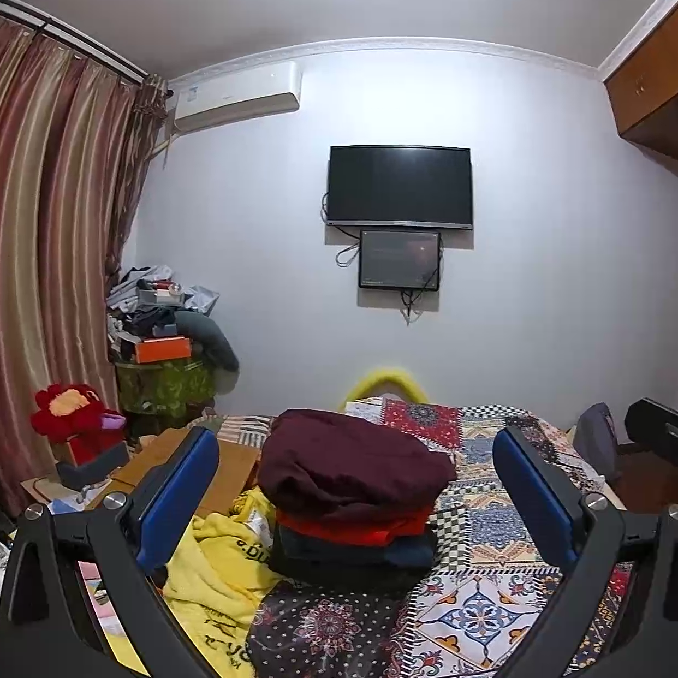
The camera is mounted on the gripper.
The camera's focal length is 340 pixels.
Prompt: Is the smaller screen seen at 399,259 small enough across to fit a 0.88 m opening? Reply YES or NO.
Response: YES

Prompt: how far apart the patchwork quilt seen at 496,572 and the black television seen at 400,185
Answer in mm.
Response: 1599 mm

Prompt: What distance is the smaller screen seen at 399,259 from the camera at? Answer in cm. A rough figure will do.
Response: 158 cm

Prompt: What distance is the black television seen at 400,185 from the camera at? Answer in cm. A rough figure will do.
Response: 154 cm

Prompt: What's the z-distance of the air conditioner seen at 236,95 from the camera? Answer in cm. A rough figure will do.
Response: 150 cm

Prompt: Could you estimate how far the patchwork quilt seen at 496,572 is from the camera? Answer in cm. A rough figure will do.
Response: 39 cm

